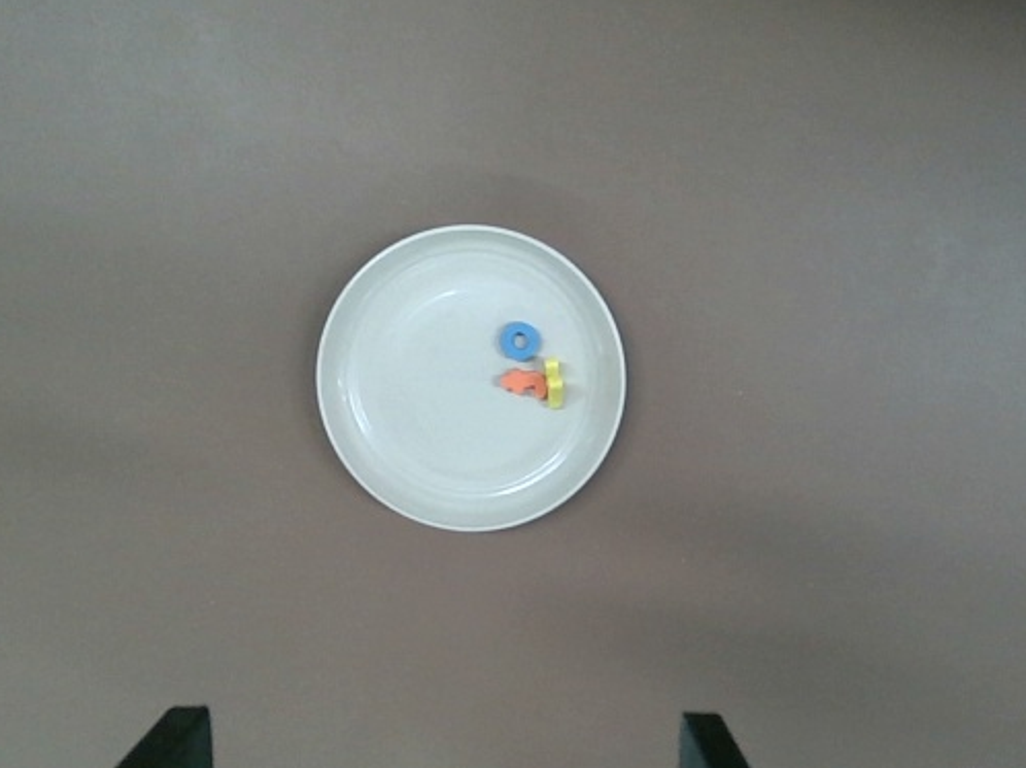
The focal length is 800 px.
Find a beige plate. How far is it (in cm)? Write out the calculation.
Pixel: (408, 394)
Opposite edges: (316, 378), (627, 378)
Size in pixels = 627 - 316 = 311 px
True size: about 20.0 cm
Distance from the camera = focal length * true size / size in pixels = 800 * 20.0 / 311 = 51.4 cm
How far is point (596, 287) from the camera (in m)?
0.524
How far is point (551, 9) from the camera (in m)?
0.491
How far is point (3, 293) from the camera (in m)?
0.533
